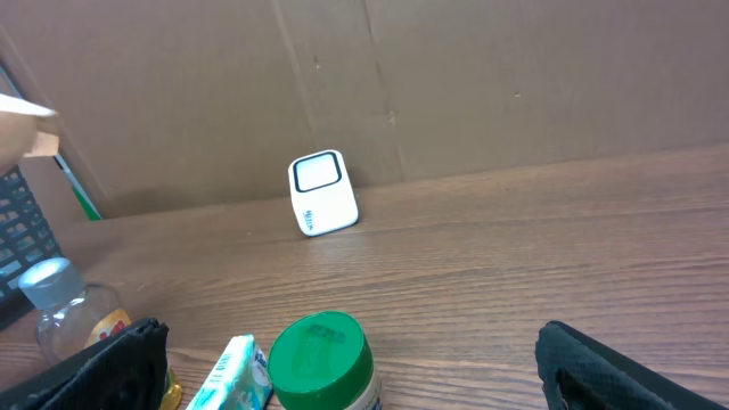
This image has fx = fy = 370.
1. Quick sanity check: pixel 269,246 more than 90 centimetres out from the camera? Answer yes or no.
No
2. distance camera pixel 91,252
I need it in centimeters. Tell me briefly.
73.3 centimetres from the camera.
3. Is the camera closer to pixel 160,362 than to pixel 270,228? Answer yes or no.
Yes
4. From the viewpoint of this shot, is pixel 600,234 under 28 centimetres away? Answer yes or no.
No
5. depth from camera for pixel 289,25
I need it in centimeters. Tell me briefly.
Approximately 58.0 centimetres.
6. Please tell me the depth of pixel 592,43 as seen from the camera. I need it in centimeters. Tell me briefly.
Maybe 48.5 centimetres.
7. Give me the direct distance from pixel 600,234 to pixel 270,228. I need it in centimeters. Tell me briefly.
About 46.9 centimetres, straight-line.
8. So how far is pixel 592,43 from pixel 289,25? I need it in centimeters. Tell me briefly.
Roughly 43.6 centimetres in a straight line.
